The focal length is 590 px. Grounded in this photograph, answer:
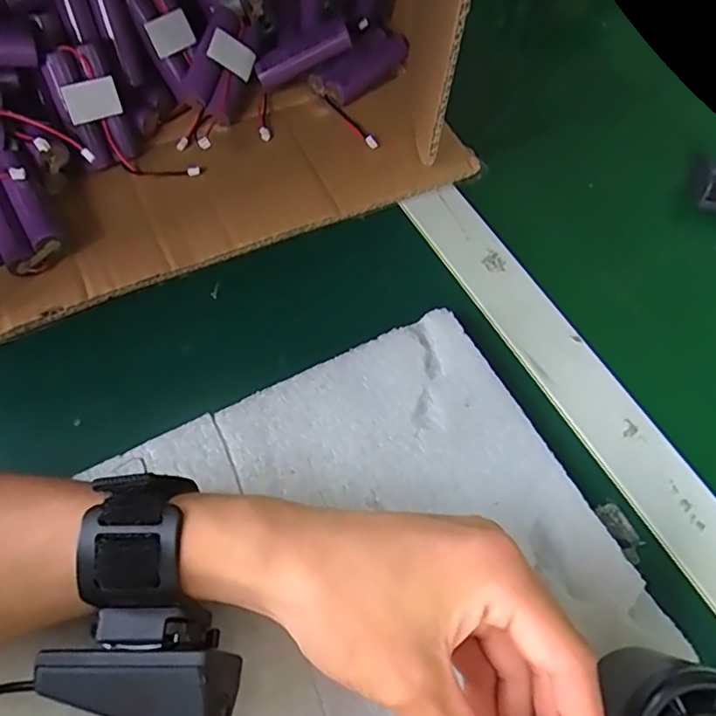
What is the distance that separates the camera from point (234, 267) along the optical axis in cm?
35.4

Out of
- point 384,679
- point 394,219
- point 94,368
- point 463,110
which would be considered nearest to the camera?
point 384,679

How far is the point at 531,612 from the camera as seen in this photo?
18.7 centimetres

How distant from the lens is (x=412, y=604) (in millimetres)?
192

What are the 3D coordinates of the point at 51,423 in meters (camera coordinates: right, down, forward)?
(-0.157, 0.034, 0.303)

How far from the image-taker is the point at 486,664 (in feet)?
0.740

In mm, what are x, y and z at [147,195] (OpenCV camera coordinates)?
(-129, -99, 360)

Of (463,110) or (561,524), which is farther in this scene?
(463,110)

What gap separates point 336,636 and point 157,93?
34.7cm

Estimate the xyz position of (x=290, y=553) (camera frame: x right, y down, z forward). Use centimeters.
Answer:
(-2.3, 6.6, 20.0)

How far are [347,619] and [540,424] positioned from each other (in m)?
0.156

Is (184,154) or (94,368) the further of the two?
(184,154)

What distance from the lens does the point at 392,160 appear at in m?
0.388

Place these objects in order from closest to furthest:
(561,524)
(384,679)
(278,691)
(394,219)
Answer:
(384,679)
(278,691)
(561,524)
(394,219)

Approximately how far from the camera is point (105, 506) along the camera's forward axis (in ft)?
0.678

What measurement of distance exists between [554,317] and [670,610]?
0.162 m

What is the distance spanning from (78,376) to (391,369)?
0.545 ft

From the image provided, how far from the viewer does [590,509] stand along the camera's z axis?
0.285m

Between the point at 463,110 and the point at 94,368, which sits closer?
the point at 94,368

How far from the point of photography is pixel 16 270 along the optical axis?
31.8 cm

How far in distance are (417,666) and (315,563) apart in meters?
0.045

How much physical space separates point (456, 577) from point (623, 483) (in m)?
0.149

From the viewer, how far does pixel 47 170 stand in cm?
33.7
